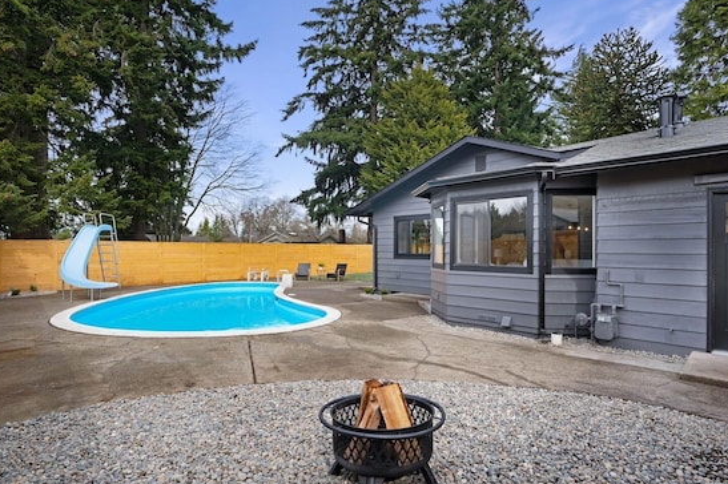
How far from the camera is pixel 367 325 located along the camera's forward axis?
638 cm

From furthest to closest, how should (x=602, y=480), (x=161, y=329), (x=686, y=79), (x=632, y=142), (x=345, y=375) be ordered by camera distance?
1. (x=686, y=79)
2. (x=161, y=329)
3. (x=632, y=142)
4. (x=345, y=375)
5. (x=602, y=480)

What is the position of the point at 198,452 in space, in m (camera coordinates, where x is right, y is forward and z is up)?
(-0.98, 2.44, -1.26)

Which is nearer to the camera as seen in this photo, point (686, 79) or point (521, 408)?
point (521, 408)

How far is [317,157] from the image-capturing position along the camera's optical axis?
69.3 feet

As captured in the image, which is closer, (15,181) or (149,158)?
(15,181)

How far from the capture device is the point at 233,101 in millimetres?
20409

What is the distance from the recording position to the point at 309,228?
3451 centimetres

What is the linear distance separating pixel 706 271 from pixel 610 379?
5.89ft

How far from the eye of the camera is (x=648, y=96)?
52.3 ft

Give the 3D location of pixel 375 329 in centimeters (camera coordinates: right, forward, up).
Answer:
(19, 609, -133)

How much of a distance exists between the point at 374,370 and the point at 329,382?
0.55 metres

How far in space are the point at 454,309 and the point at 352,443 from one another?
15.5 feet

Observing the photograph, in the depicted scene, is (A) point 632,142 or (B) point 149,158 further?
(B) point 149,158

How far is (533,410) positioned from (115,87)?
57.7 feet

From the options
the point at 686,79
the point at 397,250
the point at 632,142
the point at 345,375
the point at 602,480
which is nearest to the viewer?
the point at 602,480

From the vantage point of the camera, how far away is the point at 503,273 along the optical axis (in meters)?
5.76

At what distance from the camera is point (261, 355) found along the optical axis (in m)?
4.68

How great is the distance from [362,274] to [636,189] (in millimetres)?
14070

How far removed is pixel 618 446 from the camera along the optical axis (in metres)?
2.37

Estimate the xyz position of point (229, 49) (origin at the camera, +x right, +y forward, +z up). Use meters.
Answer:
(-5.49, 17.20, 7.89)

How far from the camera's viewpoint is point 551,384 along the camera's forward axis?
356 cm

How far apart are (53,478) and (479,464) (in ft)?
7.48
